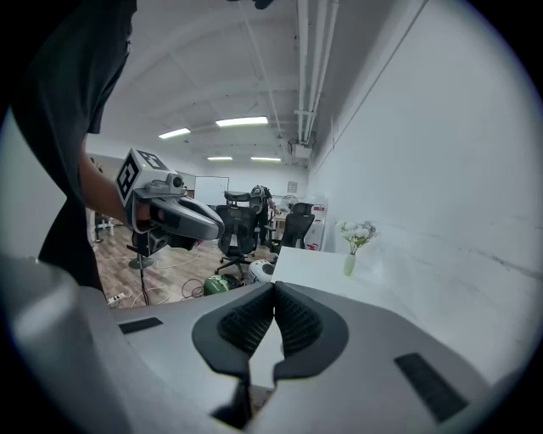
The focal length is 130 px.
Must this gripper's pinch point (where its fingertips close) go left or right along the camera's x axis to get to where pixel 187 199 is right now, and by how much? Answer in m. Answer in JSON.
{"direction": "left", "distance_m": 0.142}

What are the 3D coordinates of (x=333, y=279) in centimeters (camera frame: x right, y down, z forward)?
(33.5, 32.6, 62.3)

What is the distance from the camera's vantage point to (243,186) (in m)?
5.322

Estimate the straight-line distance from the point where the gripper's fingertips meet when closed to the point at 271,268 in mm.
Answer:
1832

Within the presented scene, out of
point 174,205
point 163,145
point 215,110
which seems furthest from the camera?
point 163,145

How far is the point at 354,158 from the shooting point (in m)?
1.175

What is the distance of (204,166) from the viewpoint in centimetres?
532.9

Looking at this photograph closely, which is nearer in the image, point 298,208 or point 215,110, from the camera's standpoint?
point 298,208

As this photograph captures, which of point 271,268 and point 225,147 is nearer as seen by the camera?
point 271,268

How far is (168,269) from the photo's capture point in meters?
1.671

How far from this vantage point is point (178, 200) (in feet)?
0.594

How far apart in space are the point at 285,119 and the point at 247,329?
13.544 ft

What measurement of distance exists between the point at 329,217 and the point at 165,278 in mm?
2669

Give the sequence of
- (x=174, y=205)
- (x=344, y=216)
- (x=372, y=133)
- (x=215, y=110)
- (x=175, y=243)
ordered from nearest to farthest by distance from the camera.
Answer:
1. (x=174, y=205)
2. (x=175, y=243)
3. (x=372, y=133)
4. (x=344, y=216)
5. (x=215, y=110)

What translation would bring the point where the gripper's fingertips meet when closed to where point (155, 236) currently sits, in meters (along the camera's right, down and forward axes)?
(-0.178, -0.025, 0.056)

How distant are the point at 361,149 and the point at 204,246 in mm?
3345

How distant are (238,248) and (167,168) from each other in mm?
1698

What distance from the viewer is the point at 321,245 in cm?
223.1

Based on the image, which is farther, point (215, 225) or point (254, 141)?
point (254, 141)

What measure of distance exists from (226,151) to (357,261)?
5791mm

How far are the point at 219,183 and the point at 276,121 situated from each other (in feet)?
8.361

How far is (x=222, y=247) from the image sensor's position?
1.778 metres

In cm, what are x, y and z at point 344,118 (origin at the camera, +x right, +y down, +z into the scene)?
(101.8, -144.0, 140.1)

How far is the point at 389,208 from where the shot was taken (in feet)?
2.033

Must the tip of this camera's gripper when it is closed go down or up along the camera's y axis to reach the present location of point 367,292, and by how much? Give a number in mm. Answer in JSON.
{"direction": "down", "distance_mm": 302}

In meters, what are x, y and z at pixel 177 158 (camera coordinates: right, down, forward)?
(-3.881, -2.529, 4.283)

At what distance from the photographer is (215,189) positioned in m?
3.915
